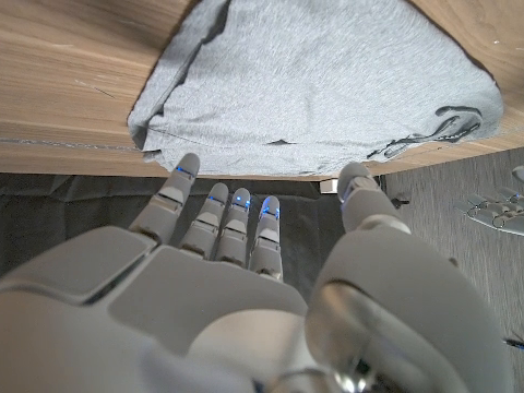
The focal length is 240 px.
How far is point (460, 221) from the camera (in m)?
1.725
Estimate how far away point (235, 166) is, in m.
0.568
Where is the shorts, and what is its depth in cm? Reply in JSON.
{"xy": [311, 87], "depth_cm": 24.8}
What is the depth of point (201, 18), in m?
0.161
